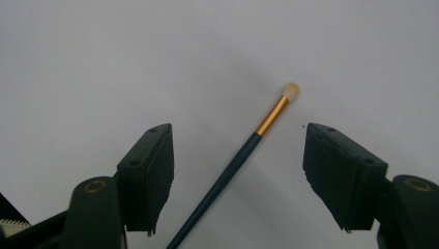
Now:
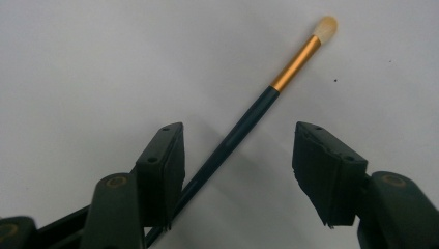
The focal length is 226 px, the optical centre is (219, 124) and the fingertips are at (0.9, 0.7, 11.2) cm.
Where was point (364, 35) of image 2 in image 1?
[320, 94]
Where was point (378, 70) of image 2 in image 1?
[334, 117]
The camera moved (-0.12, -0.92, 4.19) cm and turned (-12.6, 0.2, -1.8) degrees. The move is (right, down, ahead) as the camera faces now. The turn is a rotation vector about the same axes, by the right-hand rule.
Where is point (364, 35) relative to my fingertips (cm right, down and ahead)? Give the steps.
Match in image 1: (320, 94)
Lens distortion: small
Corrected for the turn = (320, 94) rotated by (12.6, -0.2, 1.8) degrees = (326, 45)
Disparity in x = 326 - 364 = -38 px
Pixels from centre = 326 - 219 = 107 px
Depth = (focal length * move right - pixels from centre * move ahead) / disparity = (226 * (-0.12) - 107 * 4.19) / (-38) = (-27.12 - 448.33) / (-38) = -475.45 / (-38) = 12.5 cm
Right of the camera: about 8.2 cm
Down from the camera: about -5.0 cm
Offset = (right, down, depth) - fingertips = (8.2, -5.0, 12.5) - (0.9, 0.7, 11.2) = (7.3, -5.7, 1.3) cm
Would closing now pinch that exact spot? no
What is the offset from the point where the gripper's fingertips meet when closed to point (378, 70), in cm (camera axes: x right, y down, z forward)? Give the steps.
Match in image 1: (334, 117)
Lens distortion: small
Corrected for the turn = (334, 117) rotated by (12.6, -0.2, 1.8) degrees = (337, 70)
Disparity in x = 337 - 378 = -41 px
Pixels from centre = 337 - 219 = 118 px
Depth = (focal length * move right - pixels from centre * move ahead) / disparity = (226 * (-0.12) - 118 * 4.19) / (-41) = (-27.12 - 494.42) / (-41) = -521.54 / (-41) = 12.7 cm
Right of the camera: about 9.1 cm
Down from the camera: about -3.1 cm
Offset = (right, down, depth) - fingertips = (9.1, -3.1, 12.7) - (0.9, 0.7, 11.2) = (8.2, -3.8, 1.5) cm
Would closing now pinch that exact spot? no
